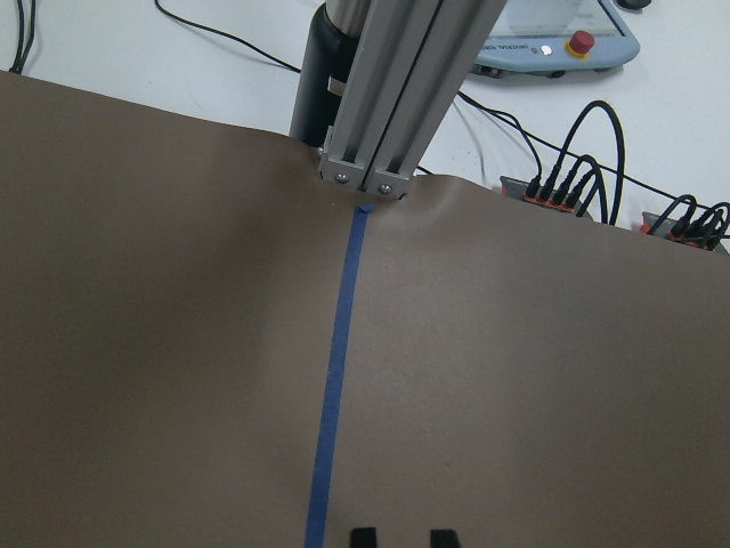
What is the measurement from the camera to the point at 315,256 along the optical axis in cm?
35.8

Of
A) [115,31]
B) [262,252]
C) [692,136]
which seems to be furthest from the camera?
[692,136]

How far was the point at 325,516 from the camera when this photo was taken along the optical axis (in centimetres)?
28.5

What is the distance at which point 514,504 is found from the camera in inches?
12.40

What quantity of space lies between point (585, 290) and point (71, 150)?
0.379m

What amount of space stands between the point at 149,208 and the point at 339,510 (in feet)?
0.720

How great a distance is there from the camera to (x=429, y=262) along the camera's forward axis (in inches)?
14.97

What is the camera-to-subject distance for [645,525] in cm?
33.0

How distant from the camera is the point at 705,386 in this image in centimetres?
39.3

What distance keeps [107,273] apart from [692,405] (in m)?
0.408

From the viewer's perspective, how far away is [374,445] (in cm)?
31.0

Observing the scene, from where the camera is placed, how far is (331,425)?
0.309m

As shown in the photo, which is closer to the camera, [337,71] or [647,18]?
[337,71]

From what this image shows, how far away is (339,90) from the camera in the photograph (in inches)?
14.24

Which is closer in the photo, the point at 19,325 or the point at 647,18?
the point at 19,325

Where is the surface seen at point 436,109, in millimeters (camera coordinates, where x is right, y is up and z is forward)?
(44, 103, 325)

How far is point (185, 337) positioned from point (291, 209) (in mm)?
115

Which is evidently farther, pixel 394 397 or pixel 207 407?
pixel 394 397

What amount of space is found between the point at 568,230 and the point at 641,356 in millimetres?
112

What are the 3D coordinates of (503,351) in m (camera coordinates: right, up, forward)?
(0.095, -0.051, 0.362)

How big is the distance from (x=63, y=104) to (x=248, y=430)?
0.844 ft

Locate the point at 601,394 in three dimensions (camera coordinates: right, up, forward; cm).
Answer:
(16.4, -8.2, 36.6)

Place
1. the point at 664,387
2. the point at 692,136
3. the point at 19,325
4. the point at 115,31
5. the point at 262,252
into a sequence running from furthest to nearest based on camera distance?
the point at 692,136 → the point at 115,31 → the point at 664,387 → the point at 262,252 → the point at 19,325
